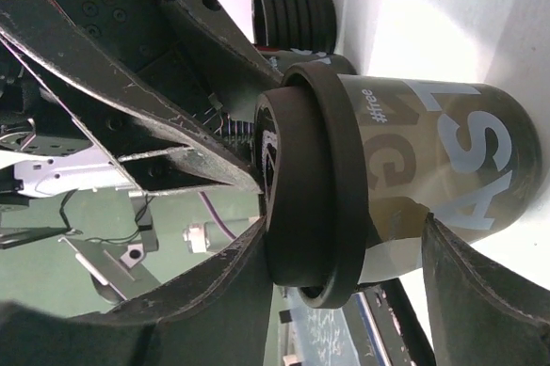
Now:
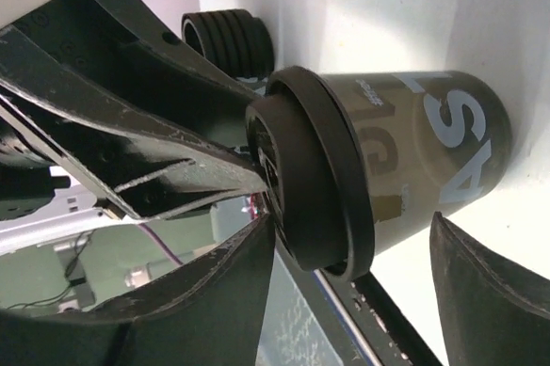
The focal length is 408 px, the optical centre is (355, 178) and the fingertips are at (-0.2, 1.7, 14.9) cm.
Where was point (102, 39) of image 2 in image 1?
out of view
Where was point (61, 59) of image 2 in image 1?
[98, 11]
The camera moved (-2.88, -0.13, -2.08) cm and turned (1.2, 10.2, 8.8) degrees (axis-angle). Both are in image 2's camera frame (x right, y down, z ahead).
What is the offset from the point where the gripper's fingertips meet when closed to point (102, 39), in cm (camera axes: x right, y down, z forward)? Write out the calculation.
In image 1: out of view, so can't triangulate
Depth by eye ≈ 19.8 cm
Right of the camera ≈ -12.5 cm
Down from the camera ≈ -6.9 cm
Offset = (right, down, depth) - fingertips = (-12.5, -6.9, 19.8) - (-0.2, 1.7, 14.9) = (-12.3, -8.6, 4.9) cm
If I closed now, would that point be between the fingertips? no
